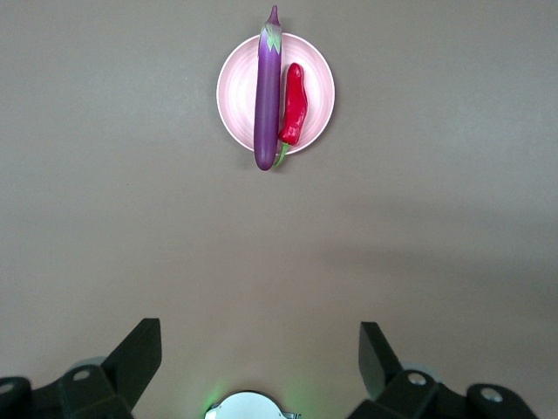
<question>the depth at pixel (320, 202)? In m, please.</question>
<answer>Approx. 0.622 metres.</answer>
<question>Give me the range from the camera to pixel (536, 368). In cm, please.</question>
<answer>Approx. 66.4 centimetres.</answer>
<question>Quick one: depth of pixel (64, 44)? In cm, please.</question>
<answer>Approx. 59.1 centimetres.</answer>
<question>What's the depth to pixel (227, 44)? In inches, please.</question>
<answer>Approx. 22.7 inches.</answer>
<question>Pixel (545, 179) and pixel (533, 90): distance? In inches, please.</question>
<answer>Approx. 6.1 inches.</answer>
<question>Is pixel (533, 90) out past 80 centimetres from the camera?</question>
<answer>No.</answer>
